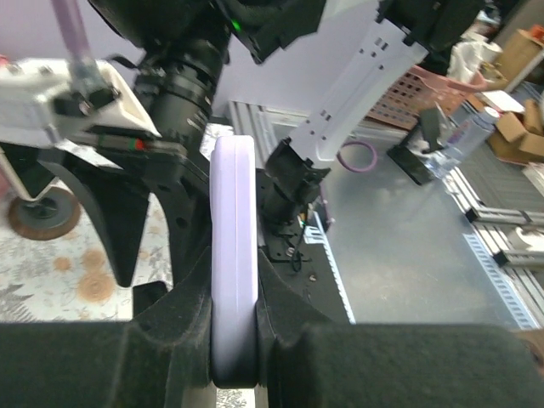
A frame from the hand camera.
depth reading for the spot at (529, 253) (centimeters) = 79
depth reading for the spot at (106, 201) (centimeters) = 25
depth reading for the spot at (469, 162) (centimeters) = 283
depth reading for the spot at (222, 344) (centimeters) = 9
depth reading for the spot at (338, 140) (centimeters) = 50
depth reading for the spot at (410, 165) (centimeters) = 88
